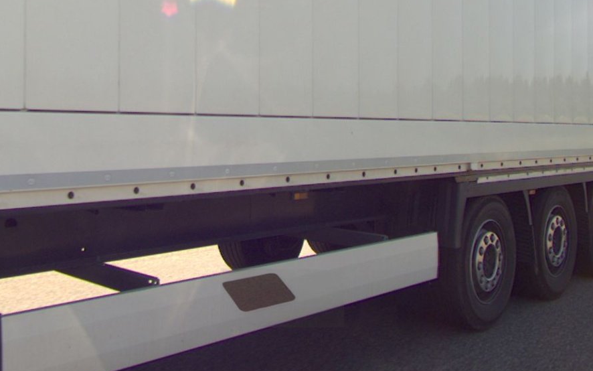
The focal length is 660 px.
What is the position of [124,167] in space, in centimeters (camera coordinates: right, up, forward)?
(-66, 6, 250)

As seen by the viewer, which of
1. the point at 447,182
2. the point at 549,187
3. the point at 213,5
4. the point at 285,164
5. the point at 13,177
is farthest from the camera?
the point at 549,187

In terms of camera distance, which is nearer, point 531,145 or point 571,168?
point 531,145

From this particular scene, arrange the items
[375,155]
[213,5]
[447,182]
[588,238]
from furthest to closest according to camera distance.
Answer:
[588,238] > [447,182] > [375,155] > [213,5]

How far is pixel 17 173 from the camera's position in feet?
6.68

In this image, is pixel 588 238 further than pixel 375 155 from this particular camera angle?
Yes

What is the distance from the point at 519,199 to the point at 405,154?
2293mm

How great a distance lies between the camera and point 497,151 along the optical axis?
5.02 m

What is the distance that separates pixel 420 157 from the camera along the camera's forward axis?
417 centimetres

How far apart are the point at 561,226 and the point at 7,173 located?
17.3 ft

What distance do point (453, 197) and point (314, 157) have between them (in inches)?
74.7

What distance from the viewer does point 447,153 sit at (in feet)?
14.5

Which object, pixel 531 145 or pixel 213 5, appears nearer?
pixel 213 5

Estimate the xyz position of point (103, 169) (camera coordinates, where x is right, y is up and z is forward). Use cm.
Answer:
(-69, 5, 230)

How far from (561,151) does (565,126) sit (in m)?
0.21

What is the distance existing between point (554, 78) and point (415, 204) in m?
1.62

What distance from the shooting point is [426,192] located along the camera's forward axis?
197 inches

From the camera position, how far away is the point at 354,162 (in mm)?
3559

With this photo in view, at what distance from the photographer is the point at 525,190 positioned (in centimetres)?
584

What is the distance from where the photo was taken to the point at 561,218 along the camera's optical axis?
631 cm

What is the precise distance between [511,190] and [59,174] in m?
4.51

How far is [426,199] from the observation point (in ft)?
16.4

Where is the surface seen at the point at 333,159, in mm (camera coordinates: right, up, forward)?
(175, 128, 3413)
